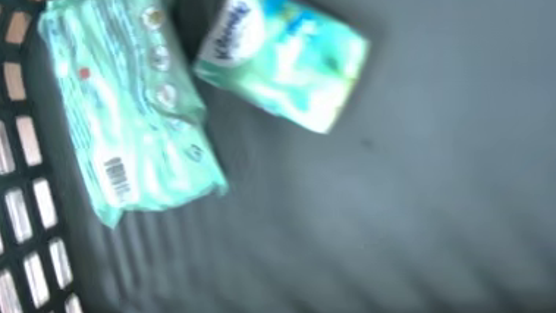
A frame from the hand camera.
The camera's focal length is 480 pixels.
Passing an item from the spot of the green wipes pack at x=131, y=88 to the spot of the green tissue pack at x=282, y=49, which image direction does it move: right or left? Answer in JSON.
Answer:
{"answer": "right"}
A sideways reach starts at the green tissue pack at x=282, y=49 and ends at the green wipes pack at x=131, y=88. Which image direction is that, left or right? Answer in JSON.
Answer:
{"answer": "left"}
